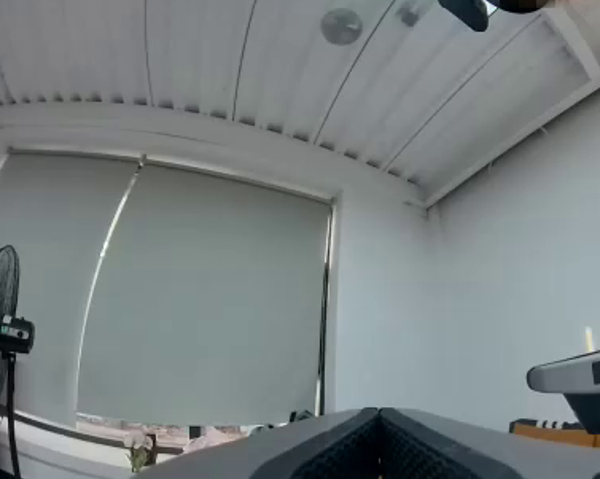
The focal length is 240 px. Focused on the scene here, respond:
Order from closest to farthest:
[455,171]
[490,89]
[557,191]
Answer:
[557,191], [490,89], [455,171]

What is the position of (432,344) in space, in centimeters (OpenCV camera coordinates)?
(111.7, 89.5, 171.3)

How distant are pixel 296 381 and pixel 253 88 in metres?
2.193

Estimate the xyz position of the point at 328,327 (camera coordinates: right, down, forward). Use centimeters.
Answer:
(19.8, 66.1, 174.3)

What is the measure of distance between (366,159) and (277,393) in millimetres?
2158

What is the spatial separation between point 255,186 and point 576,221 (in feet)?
8.116

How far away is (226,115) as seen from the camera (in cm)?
204.9

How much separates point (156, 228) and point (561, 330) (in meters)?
2.891

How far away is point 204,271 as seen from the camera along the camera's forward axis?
71.01 inches

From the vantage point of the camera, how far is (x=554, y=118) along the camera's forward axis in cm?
118.6

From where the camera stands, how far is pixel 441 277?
1.982 m

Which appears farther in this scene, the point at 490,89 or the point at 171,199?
the point at 171,199

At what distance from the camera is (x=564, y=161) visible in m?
1.065

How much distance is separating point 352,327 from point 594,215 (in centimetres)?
185.0

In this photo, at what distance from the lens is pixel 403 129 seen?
1.881m

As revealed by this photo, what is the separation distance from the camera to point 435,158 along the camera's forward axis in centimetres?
204.4

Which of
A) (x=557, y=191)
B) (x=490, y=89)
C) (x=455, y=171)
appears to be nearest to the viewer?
(x=557, y=191)

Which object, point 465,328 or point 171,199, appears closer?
point 465,328

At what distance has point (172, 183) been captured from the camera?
6.691 feet

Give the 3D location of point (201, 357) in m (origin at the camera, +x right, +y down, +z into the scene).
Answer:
(-0.710, 0.756, 1.536)

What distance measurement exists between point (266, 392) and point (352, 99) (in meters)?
2.231

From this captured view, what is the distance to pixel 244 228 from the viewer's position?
2.025 meters
